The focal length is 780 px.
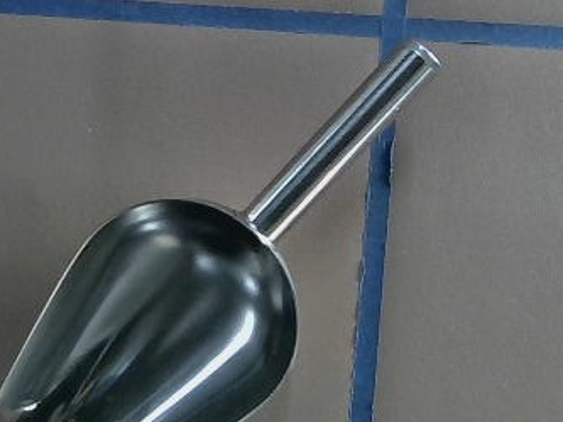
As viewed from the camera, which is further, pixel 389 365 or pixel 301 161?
pixel 389 365

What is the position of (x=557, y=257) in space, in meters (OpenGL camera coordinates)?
(0.122, -0.021, -0.361)

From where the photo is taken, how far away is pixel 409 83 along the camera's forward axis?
11.95 inches

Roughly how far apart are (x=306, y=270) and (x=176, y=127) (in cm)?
8.9

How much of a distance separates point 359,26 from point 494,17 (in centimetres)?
6.0

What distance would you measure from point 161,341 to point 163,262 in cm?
3.4

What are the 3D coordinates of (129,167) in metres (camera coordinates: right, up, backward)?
(-0.070, 0.020, -0.357)

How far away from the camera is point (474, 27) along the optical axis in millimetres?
361

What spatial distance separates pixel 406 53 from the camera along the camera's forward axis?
30.3cm

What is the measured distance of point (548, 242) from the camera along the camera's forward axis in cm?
36.1

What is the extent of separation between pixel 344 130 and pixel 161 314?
10.7 centimetres

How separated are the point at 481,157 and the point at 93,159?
0.18 meters

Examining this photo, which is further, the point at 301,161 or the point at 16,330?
the point at 16,330

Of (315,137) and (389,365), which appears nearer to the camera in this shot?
(315,137)

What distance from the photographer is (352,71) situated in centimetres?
35.9

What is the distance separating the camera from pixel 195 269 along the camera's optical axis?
1.059 feet

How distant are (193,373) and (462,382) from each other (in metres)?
0.12

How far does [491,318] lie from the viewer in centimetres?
36.0

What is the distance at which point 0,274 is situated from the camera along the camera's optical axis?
35.5cm

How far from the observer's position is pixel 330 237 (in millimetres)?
358

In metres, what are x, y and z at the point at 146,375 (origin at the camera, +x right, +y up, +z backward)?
(-0.057, -0.070, -0.328)
